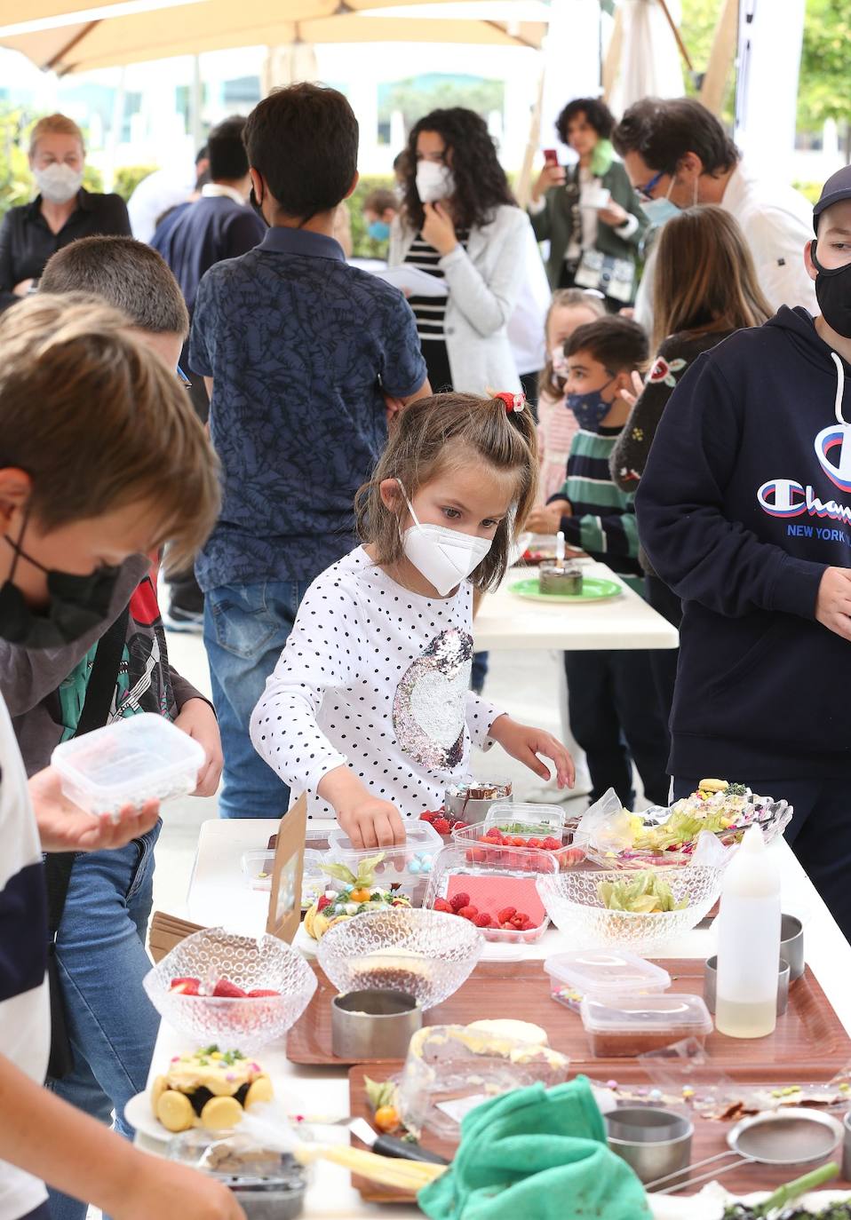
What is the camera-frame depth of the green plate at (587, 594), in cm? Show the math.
Edges: (509, 592), (623, 589)
Physical span across the line of sight: about 32.1 cm
Span in pixels = sqrt((623 - 509)^2 + (592 - 589)^2) = 114 px
Focal length: about 1420 px
Distance from the camera = focal length * physical span / span in pixels = 1420 * 32.1 / 114 = 399.8 cm
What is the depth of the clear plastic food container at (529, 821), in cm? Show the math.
Edges: (485, 816), (565, 822)
Physical span across the line of sight: about 12.2 cm
Span in pixels = sqrt((565 - 485)^2 + (822 - 816)^2) = 80 px
Distance from the camera = focal length * physical span / span in pixels = 1420 * 12.2 / 80 = 216.6 cm
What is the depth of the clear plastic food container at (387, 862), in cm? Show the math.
Edges: (329, 833), (429, 880)
Physical span across the line of sight: about 15.3 cm
Span in pixels = sqrt((429 - 329)^2 + (880 - 833)^2) = 110 px
Distance from the camera = focal length * physical span / span in pixels = 1420 * 15.3 / 110 = 197.5 cm
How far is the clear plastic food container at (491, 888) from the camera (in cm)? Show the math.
Edges: (432, 872), (556, 872)
Physical span across the line of sight: about 17.0 cm
Span in pixels = 556 - 432 = 124 px
Distance from the camera = focal length * physical span / span in pixels = 1420 * 17.0 / 124 = 194.7 cm
